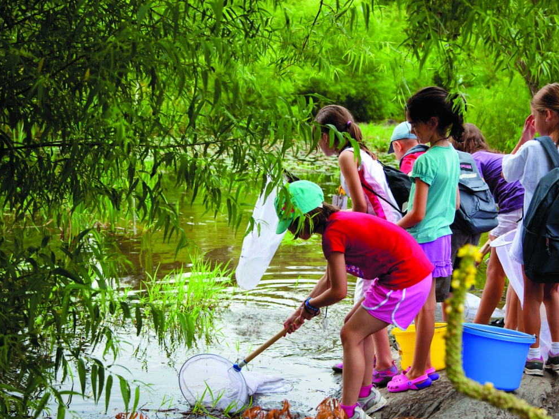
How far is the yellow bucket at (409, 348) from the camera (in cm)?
299.6
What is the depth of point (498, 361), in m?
2.582
